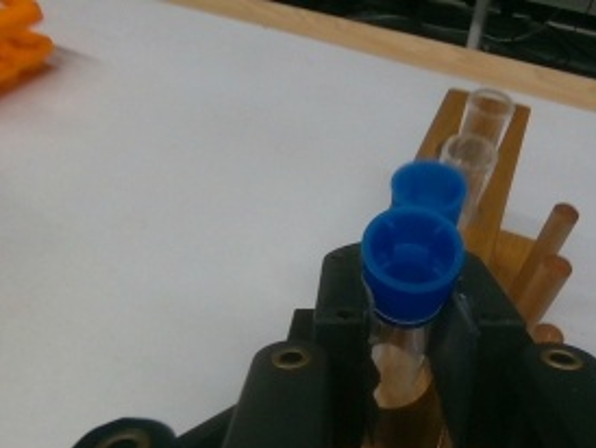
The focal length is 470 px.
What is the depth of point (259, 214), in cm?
26.6
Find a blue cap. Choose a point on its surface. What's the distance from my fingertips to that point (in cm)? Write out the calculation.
Where the fingertips would meet: pixel (388, 288), depth ≈ 11.2 cm
Blue cap: pixel (412, 242), depth ≈ 8.6 cm
Ahead = object depth - fingertip depth = 8.6 - 11.2 = -2.6 cm
Right of the fingertips ≈ 0.2 cm
Down from the fingertips ≈ -1.0 cm
Total distance = √(ahead² + right² + down²) = √((-2.6)² + 0.2² + (-1.0)²) = 2.8 cm
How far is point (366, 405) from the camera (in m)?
0.081
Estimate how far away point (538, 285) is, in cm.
15.6
